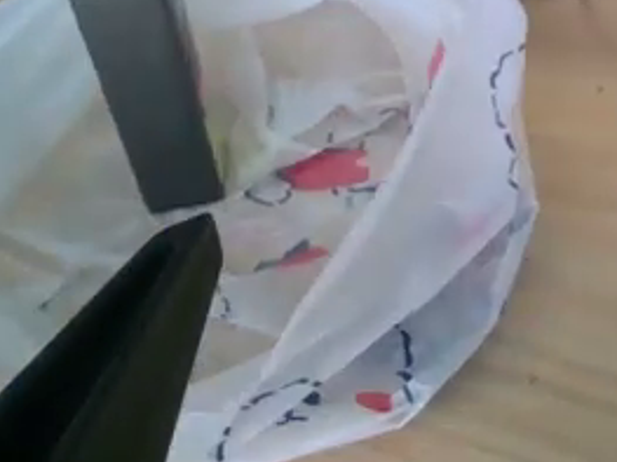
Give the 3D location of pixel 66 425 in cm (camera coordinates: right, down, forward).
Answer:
(-2.5, 2.1, 8.9)

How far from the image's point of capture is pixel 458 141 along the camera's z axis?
27.5cm

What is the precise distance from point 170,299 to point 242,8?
33.1 centimetres

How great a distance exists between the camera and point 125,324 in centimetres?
10.1

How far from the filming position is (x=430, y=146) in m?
0.268

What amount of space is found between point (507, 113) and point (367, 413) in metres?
0.128

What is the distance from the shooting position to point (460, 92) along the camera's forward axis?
0.915 feet

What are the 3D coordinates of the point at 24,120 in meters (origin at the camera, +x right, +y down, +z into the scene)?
(-0.103, -0.041, 0.318)

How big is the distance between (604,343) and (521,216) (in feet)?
0.186

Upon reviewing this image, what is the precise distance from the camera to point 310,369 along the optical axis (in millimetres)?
232

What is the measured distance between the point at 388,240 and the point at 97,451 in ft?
0.567

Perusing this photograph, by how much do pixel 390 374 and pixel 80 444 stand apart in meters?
0.171

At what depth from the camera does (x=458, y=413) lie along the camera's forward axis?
24.5 centimetres

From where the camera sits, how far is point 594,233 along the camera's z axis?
29.7 cm

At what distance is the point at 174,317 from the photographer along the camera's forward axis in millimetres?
107

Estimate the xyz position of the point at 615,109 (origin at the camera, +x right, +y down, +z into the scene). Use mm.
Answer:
(153, -62, 365)

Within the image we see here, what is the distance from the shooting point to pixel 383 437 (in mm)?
244

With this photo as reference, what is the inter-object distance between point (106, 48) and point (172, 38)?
2.3 centimetres
